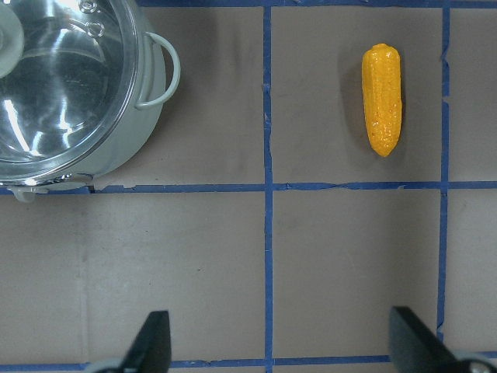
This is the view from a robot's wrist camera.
**Question:** how long the corn is?
A: 21 cm
B: 14 cm
C: 9 cm
D: 6 cm
**Answer:** B

